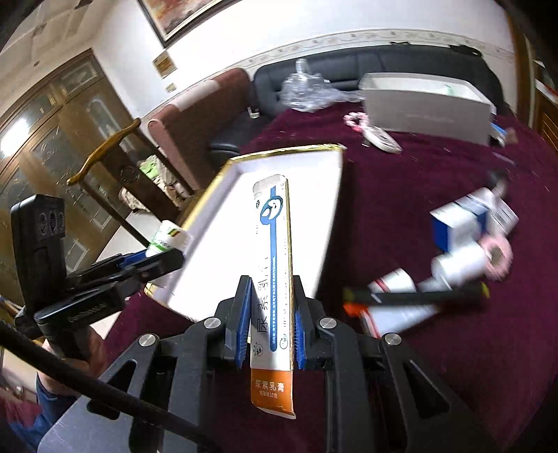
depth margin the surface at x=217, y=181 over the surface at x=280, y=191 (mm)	266
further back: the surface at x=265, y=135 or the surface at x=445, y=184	surface at x=265, y=135
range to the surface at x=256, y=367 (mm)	89
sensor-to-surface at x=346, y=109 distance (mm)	497
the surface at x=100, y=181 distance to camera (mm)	2152
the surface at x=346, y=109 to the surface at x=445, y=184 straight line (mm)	371
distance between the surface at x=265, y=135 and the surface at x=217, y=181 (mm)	231
